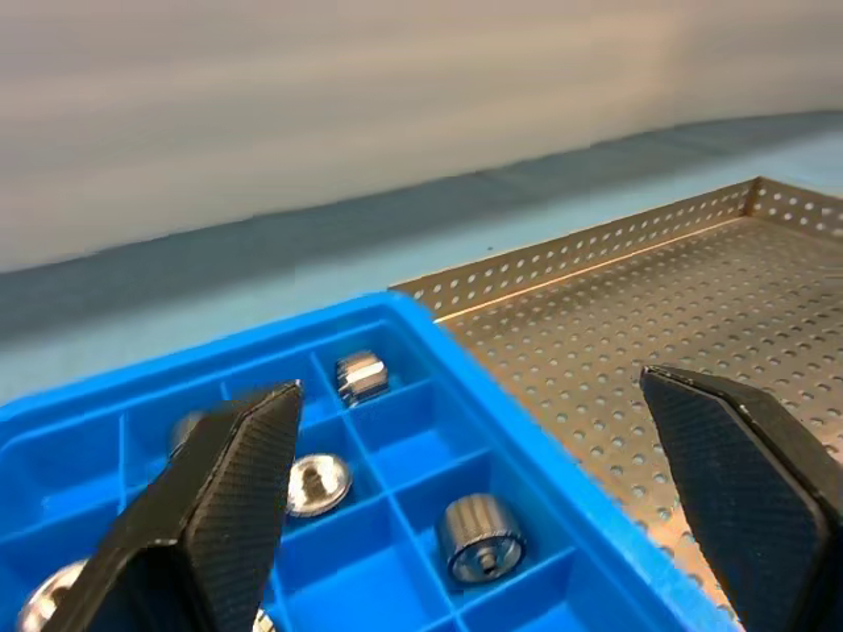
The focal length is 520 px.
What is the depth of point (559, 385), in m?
0.328
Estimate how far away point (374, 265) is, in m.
0.461
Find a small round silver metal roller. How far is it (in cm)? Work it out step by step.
Position in the image: (478, 532)
Endpoints: (459, 499), (497, 577)
Span in the image = sqrt((497 - 459)**2 + (577 - 499)**2) = 87 px
Physical span ~ 3.5 cm
Distance = focal length * physical span / span in the image = 520 * 3.5 / 87 = 20.9 cm
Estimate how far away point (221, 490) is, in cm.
6.8
